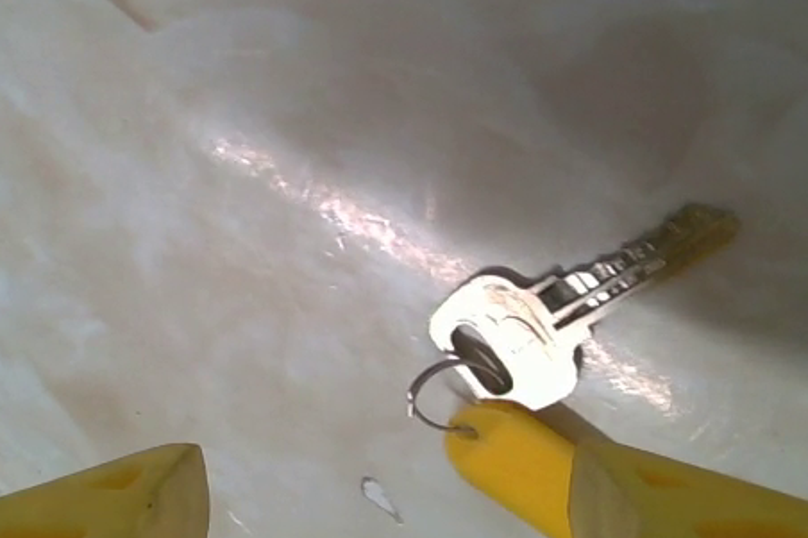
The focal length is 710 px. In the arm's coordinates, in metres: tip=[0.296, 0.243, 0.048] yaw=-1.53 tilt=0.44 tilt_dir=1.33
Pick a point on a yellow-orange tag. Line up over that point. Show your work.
Yellow-orange tag: at (521, 460)
Where the gripper would land: (475, 343)
Gap right in the picture ≈ 0.010 m
Gap up in the picture ≈ -0.019 m
Picture right, in the arm's axes = (cos(yaw), sin(yaw)) = (cos(-1.53), sin(-1.53)) = (0.041, -0.999)
Picture up, in the arm's axes = (-sin(yaw), cos(yaw)) = (0.999, 0.041)
Move = gap right × picture right + gap up × picture up = 0.010 × (0.041, -0.999) + (-0.019) × (0.999, 0.041) = (-0.019, -0.011) m
Target = tip + move = (0.296, 0.243) + (-0.019, -0.011) = (0.277, 0.232) m
Length of the move = √((-0.019)² + (-0.011)²) = 0.022 m
Lined up before the move (within 0.02 m)? 0.022 ≥ 0.02, so no
